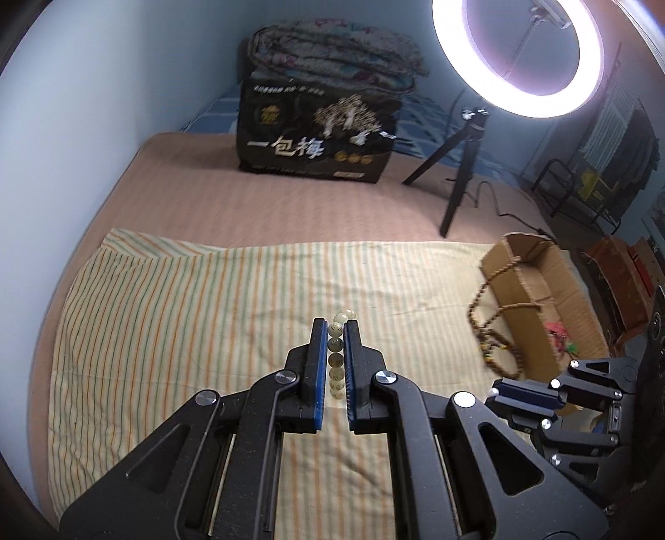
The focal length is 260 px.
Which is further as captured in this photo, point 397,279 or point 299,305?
point 397,279

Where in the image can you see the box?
(540,299)

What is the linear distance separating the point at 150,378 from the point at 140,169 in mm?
347

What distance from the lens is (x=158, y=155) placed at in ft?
1.155

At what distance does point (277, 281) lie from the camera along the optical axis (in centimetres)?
25.7

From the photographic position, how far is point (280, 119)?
0.317m

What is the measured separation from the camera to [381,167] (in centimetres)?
38.7

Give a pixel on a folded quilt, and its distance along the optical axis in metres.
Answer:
[332, 54], 0.752 metres

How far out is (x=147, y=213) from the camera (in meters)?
0.274

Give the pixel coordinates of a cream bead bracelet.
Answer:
(335, 353)

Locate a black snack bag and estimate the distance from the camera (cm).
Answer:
[315,141], 34.8 cm

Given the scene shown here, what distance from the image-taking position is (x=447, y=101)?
1.325 m

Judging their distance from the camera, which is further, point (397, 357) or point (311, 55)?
point (311, 55)

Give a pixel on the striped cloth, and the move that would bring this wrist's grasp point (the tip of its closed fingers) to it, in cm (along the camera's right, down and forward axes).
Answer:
(186,324), offset (-13.6, 2.3, 7.4)

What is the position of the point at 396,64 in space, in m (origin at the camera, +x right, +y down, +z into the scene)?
(0.254, -0.797, 0.780)

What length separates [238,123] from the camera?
12.12 inches

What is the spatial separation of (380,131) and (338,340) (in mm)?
333

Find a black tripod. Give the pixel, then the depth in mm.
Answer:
(467, 162), 317 mm

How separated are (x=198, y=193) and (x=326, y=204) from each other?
0.185 meters

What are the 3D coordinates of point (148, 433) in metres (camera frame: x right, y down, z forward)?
(-0.155, 0.143, 0.135)

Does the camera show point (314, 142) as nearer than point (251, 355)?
No

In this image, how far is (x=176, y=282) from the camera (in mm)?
228

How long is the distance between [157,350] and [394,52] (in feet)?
3.690
